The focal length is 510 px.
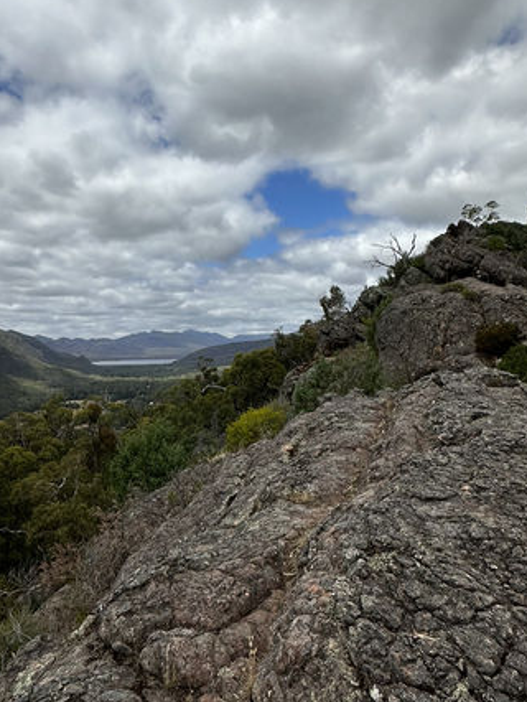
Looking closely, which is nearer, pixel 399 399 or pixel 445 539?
pixel 445 539

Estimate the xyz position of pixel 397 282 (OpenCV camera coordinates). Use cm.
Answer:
(978, -529, 3766)

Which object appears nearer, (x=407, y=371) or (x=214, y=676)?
(x=214, y=676)

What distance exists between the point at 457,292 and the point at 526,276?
7.07 metres

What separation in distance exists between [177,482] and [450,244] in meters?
27.6

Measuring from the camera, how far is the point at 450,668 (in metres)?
5.71

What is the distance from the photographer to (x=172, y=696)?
21.4ft

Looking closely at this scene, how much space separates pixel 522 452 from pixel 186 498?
9372mm

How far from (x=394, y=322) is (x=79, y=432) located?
3219 centimetres

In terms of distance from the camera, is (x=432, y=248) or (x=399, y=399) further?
(x=432, y=248)

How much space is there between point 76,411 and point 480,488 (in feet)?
178

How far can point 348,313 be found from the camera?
4341 cm

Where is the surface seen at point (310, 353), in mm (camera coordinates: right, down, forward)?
(4110, -83, 46781)

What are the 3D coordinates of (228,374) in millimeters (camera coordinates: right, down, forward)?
(-3715, 2061, 50883)

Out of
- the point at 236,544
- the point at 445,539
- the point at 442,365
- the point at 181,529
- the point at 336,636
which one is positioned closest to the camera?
the point at 336,636

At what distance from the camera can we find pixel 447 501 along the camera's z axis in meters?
8.04

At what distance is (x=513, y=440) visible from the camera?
31.0 ft

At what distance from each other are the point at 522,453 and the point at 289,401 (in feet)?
71.3

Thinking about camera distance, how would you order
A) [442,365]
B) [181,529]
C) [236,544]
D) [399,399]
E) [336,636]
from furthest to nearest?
[442,365], [399,399], [181,529], [236,544], [336,636]

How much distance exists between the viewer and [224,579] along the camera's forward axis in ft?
25.7

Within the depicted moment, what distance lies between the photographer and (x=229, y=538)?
901 centimetres

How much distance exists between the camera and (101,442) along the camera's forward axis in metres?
43.9

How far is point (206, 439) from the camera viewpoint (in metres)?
38.1
